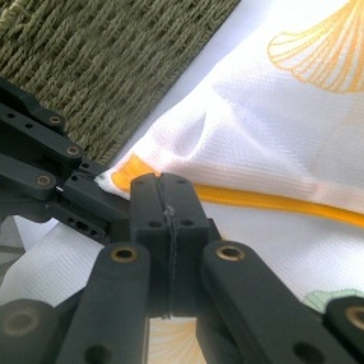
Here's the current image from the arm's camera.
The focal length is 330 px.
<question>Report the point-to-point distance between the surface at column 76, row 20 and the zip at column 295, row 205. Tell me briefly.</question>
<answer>~171 mm</answer>
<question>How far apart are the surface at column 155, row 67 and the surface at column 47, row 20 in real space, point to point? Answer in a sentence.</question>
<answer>My estimate is 83 mm.</answer>
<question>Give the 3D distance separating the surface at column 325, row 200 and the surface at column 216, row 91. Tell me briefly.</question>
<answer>About 71 mm apart.</answer>
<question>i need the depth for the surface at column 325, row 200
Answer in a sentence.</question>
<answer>I'd estimate 155 mm.</answer>
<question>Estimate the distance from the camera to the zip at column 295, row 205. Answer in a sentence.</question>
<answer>It's about 154 mm away.</answer>
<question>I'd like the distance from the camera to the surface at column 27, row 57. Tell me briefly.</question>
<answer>Somewhere near 197 mm.</answer>
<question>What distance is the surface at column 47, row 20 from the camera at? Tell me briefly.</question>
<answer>Maybe 194 mm.</answer>
